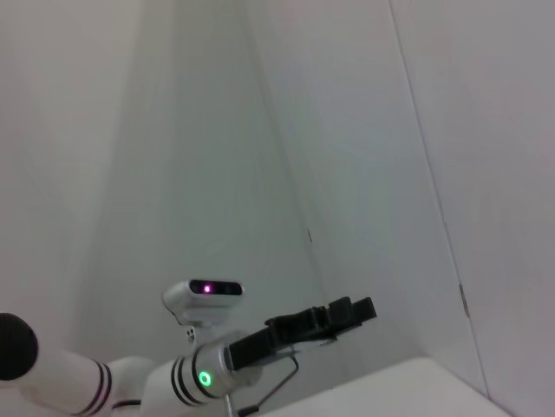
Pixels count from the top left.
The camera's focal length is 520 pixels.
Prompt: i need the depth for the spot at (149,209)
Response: 98.9 centimetres

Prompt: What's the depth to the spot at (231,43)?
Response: 104.5 centimetres

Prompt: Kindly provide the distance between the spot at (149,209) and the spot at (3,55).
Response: 35.5 centimetres

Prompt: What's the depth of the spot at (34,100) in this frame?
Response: 91.5 centimetres

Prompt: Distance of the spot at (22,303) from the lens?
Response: 91.0 centimetres

